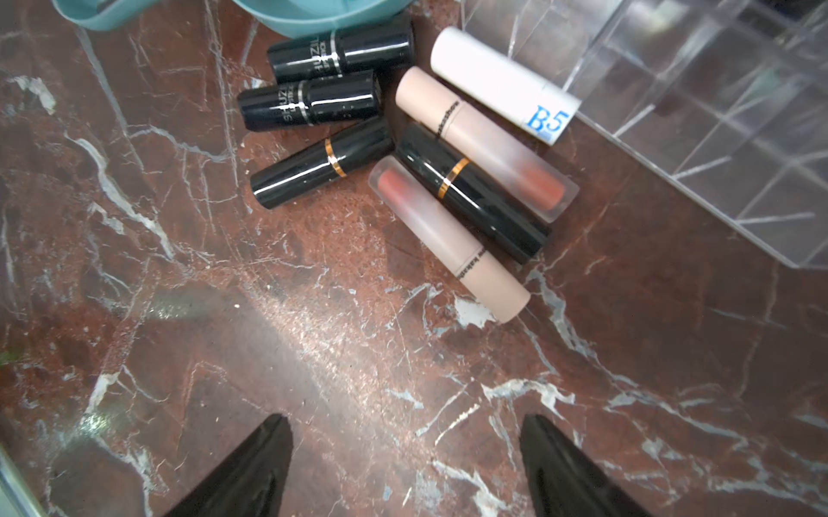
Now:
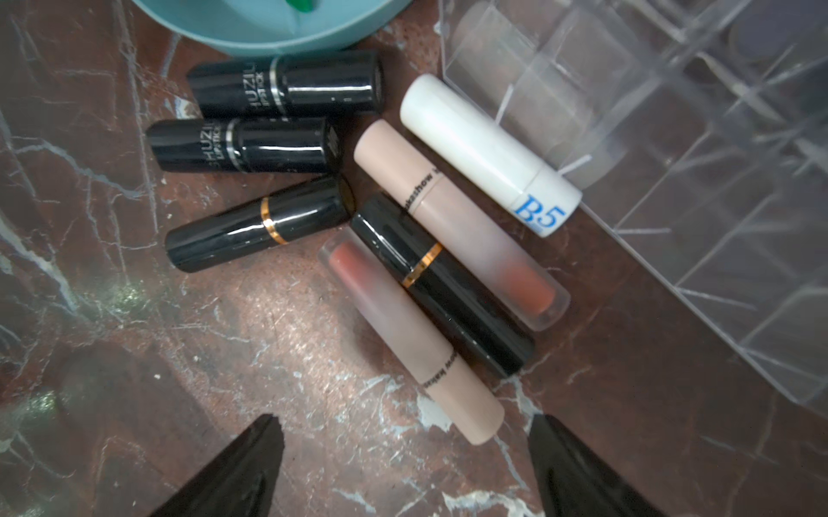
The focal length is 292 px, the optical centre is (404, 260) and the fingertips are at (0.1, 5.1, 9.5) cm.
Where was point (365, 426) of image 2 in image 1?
[411, 330]
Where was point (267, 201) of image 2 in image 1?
[329, 140]
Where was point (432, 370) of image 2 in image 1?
[466, 260]
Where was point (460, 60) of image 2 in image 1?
[477, 16]
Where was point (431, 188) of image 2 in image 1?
[457, 112]
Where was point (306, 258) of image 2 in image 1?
[357, 192]
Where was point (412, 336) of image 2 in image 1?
[448, 236]
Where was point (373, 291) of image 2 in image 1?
[415, 203]
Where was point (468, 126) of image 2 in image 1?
[484, 61]
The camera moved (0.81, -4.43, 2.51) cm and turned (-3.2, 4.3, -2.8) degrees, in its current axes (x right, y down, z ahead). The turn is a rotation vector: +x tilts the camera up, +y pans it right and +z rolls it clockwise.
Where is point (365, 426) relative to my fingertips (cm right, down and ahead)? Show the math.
Match in image 1: (411, 330)
Lens distortion: small
Corrected for the turn = (411, 330) rotated by (3.2, -4.3, 2.8) degrees = (386, 313)
Shift in y = 313 − 426 = -113 px
Pixels from centre = 313 − 260 = 53 px
Depth = (focal length × move down − pixels from centre × move ahead) ÷ shift = (292 × (-4.43) − 53 × 2.51) ÷ (-113) = (-1293.56 − 133.03) ÷ (-113) = -1426.59 ÷ (-113) = 12.6 cm
Right of the camera ≈ -1.7 cm
Down from the camera ≈ 6.7 cm
From the fingertips = (right, down, depth) − fingertips = (-1.7, 6.7, 12.6) − (0.1, 5.1, 9.5) = (-1.8, 1.6, 3.1) cm
Between the fingers? no
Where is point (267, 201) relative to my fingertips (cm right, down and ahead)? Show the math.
Match in image 1: (329, 140)
Lens distortion: small
Corrected for the turn = (329, 140) rotated by (3.2, -4.3, 2.8) degrees = (310, 113)
Shift in y = 113 − 201 = -88 px
Pixels from centre = 113 − 260 = -147 px
Depth = (focal length × move down − pixels from centre × move ahead) ÷ shift = (292 × (-4.43) − (-147) × 2.51) ÷ (-88) = (-1293.56 − (-368.97)) ÷ (-88) = -924.59 ÷ (-88) = 10.5 cm
Right of the camera = (x − centre x) × depth ÷ focal length = (267 − 404) × 10.5 ÷ 292 = -4.9 cm
Down from the camera = (y − centre y) × depth ÷ focal length = (201 − 260) × 10.5 ÷ 292 = -2.1 cm
From the fingertips = (right, down, depth) − fingertips = (-4.9, -2.1, 10.5) − (0.1, 5.1, 9.5) = (-5.0, -7.2, 1.0) cm
Between the fingers? no
